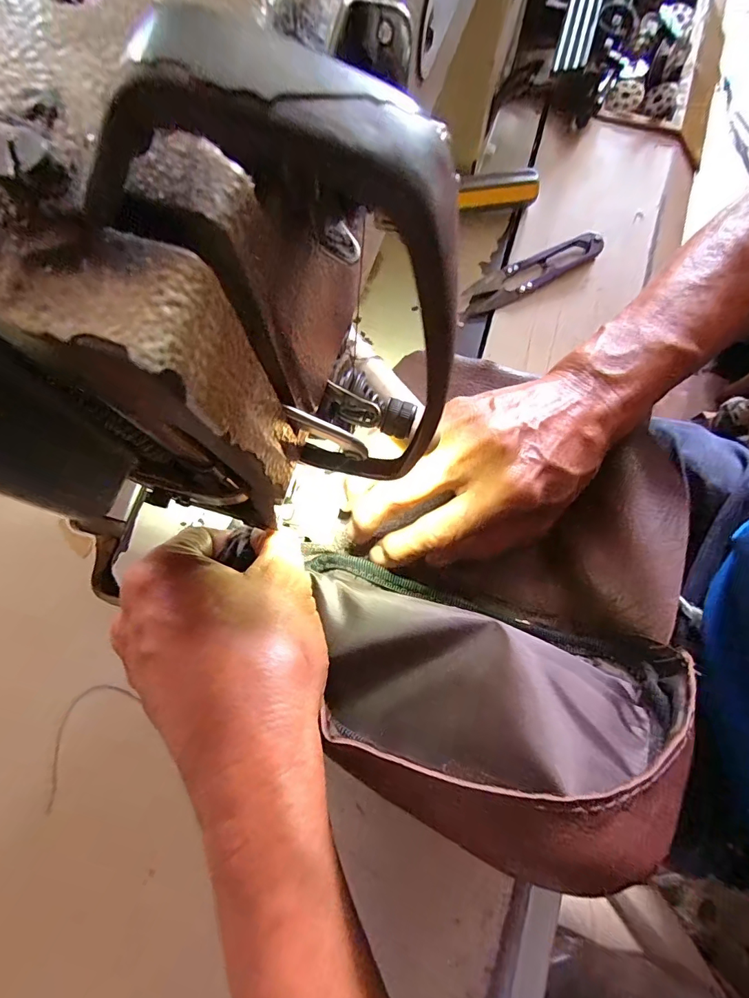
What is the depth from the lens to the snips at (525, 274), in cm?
29.9
